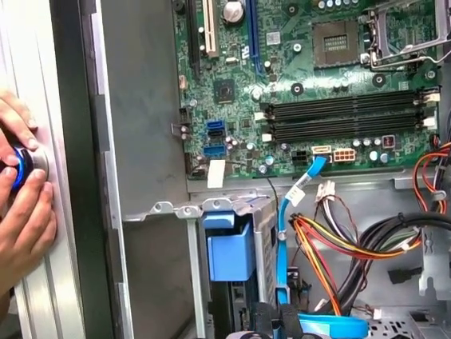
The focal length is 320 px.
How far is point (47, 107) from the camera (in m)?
0.378
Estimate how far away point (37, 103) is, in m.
0.381
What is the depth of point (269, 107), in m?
0.291
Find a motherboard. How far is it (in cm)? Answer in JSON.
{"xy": [281, 89], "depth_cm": 30.3}
